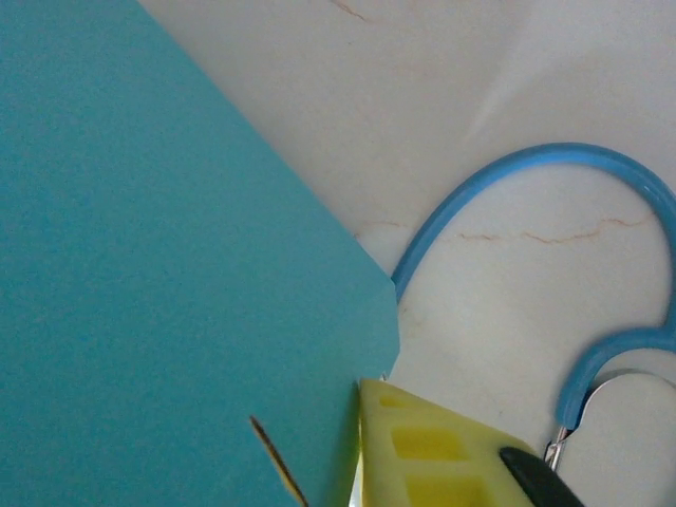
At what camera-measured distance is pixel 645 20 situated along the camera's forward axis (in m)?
0.185

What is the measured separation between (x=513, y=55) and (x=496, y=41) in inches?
0.41

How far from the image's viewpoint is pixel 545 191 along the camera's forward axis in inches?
7.47

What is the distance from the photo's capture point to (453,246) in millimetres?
195

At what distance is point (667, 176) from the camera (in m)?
0.182

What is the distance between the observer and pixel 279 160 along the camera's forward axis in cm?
20.4

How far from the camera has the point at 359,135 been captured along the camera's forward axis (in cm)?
20.3

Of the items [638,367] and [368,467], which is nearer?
[368,467]

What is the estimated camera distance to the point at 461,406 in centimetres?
19.3

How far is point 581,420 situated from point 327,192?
15.7 centimetres

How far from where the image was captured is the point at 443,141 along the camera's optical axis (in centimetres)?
19.7

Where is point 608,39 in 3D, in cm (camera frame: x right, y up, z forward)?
(12.4, 9.7, 18.7)

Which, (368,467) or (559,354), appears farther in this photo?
(559,354)

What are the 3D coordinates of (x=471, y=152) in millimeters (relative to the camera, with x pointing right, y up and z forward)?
(64, 48, 195)

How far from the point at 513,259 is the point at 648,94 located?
94 millimetres

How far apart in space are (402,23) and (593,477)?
0.229 metres
